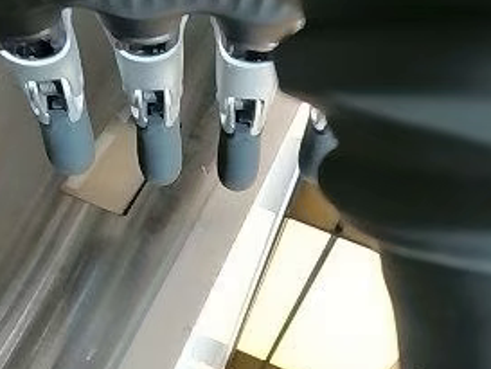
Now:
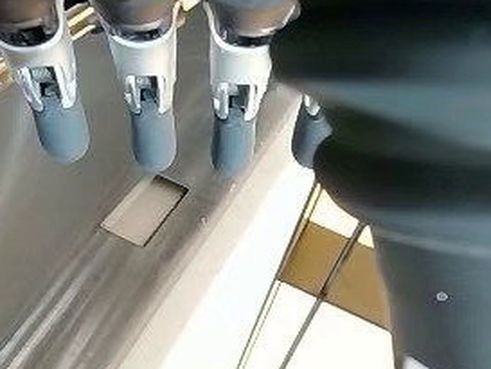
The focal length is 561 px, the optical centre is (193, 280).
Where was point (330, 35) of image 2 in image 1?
on the gripper
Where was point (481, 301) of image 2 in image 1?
on the gripper
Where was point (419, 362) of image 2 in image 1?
on the gripper
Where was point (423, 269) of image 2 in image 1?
on the gripper
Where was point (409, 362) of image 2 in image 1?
on the gripper
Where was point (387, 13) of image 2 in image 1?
on the gripper
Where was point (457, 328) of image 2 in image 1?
on the gripper
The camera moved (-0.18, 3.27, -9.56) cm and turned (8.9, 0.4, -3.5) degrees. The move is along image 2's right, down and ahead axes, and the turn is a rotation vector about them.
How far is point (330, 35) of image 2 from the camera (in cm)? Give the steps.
Same point in image 1: it moves with the camera, so can't triangulate
Depth ≈ 6.0 cm
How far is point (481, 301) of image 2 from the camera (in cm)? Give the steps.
Same point in image 1: it moves with the camera, so can't triangulate
Depth ≈ 6.2 cm
